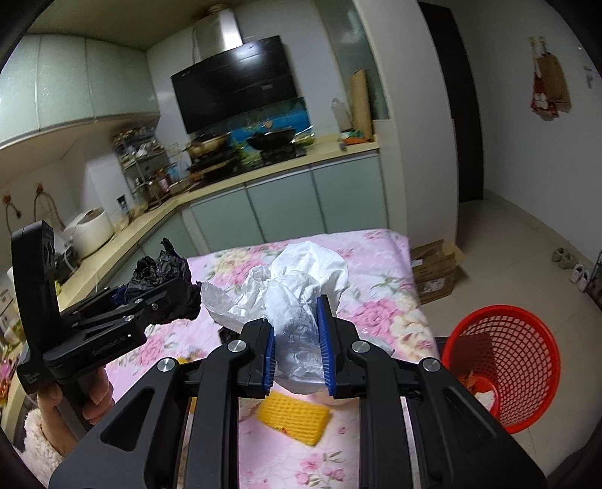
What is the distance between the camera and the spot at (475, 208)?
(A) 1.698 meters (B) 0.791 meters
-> A
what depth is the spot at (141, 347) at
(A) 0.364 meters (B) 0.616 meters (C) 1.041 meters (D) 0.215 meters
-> A
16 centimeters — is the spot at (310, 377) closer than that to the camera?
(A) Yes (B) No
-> A
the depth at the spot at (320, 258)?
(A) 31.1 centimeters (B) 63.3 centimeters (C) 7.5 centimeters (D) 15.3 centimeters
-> D
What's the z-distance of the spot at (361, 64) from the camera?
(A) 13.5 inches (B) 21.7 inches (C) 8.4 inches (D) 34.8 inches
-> D
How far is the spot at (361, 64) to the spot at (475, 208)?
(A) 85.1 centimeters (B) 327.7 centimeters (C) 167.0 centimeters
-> C
